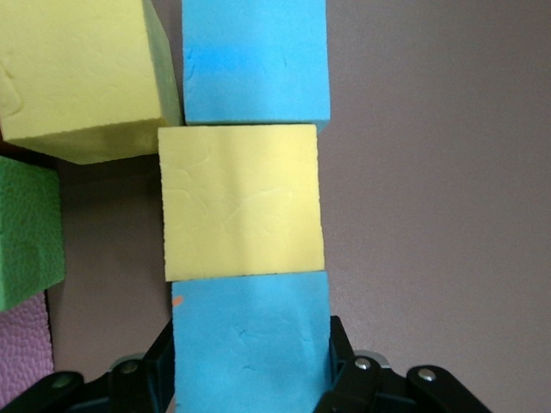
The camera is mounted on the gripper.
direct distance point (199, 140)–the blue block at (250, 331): 7.6 centimetres
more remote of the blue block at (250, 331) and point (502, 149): point (502, 149)
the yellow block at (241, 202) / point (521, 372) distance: 21.1 centimetres
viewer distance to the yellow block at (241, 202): 13.0 centimetres
